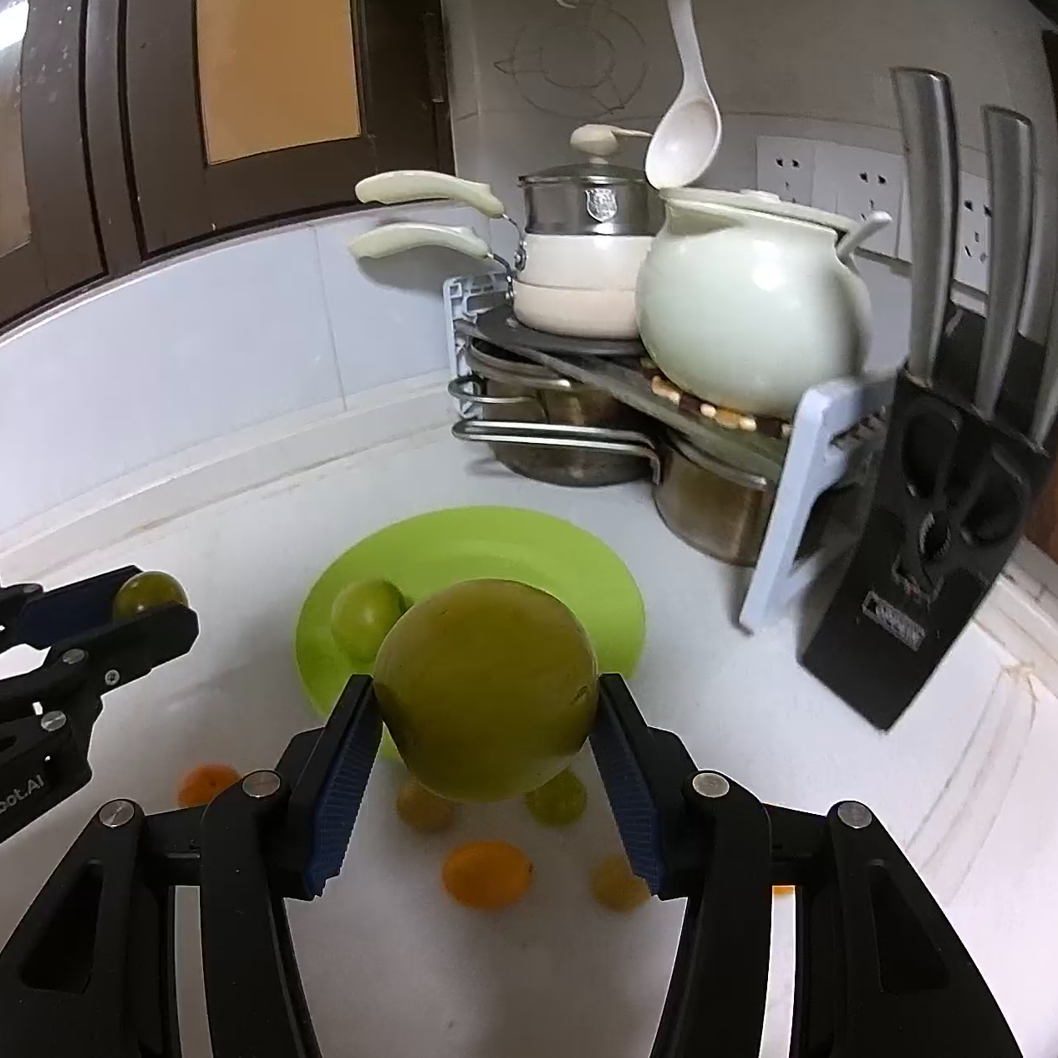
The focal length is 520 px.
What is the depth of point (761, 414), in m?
0.263
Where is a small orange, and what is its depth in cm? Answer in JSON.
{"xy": [488, 875], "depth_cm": 18.7}
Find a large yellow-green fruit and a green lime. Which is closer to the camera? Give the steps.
Large yellow-green fruit: at (488, 671), depth ≈ 9.5 cm
Green lime: at (368, 607), depth ≈ 29.1 cm
Depths: 9.5 < 29.1
Closer to the camera: large yellow-green fruit
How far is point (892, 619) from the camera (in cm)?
21.6
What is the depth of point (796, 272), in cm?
20.2
